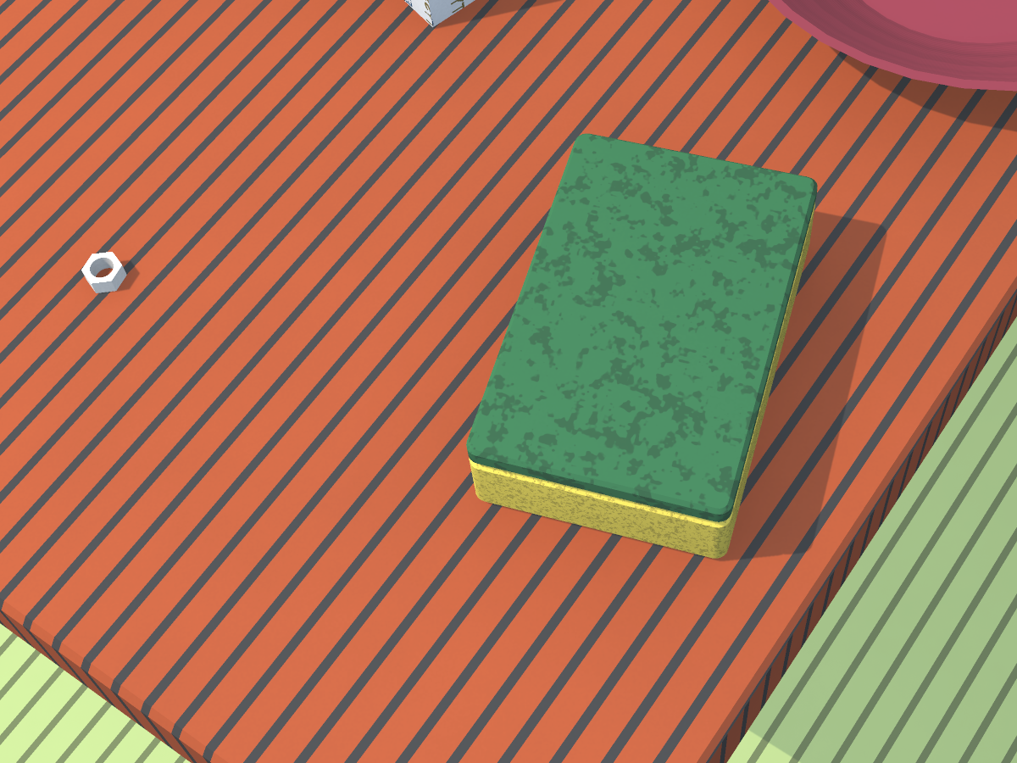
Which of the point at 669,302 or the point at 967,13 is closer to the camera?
the point at 669,302

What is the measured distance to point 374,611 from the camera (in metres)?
0.402

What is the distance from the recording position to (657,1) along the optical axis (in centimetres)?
49.2

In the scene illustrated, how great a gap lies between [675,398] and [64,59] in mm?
223

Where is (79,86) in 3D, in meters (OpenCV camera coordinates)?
(-0.126, -0.087, 0.492)

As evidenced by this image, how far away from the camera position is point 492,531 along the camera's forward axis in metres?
0.410

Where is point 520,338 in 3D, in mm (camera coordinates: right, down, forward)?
(3, -10, 405)

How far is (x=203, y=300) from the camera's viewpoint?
0.450 meters

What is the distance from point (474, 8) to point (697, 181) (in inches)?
4.31

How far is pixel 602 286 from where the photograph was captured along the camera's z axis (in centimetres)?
41.1

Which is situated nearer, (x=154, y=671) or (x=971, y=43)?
(x=154, y=671)

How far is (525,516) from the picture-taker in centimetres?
41.1

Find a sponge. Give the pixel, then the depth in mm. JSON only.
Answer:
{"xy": [645, 344], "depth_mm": 402}

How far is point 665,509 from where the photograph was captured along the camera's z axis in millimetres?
385

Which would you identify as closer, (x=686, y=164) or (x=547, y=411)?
(x=547, y=411)

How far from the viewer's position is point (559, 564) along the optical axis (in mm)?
404

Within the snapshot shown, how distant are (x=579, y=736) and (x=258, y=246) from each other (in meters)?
0.163
